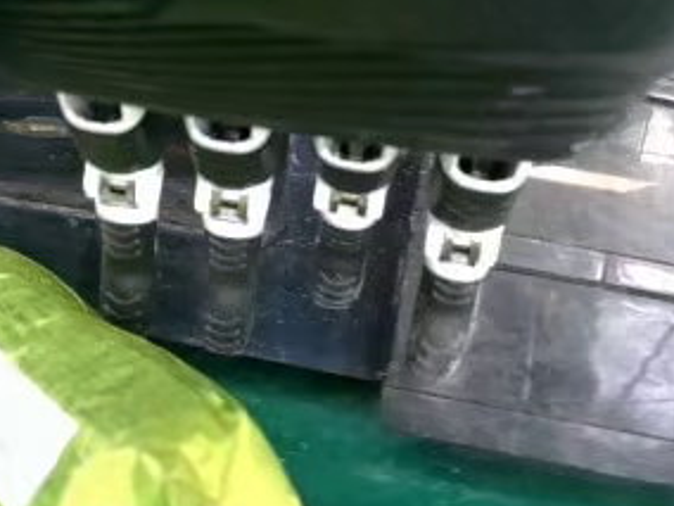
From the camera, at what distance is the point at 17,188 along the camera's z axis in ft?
0.921

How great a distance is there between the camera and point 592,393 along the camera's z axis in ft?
0.670

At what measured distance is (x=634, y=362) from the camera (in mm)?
201

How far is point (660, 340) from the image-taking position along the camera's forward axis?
0.653 feet

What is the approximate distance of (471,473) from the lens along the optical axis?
0.225 m

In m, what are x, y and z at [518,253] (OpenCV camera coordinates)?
(0.043, 0.000, 0.203)

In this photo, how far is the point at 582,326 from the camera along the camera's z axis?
7.98 inches

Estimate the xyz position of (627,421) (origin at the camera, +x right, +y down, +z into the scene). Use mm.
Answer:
(71, 40, 203)

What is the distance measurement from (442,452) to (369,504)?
3.9 cm

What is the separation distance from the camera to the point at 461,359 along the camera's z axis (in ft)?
0.691

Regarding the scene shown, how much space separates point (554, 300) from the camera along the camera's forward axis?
0.203m

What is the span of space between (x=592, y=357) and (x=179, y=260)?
0.398ft

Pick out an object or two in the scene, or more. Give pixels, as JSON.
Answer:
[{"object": "packet", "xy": [96, 466]}]
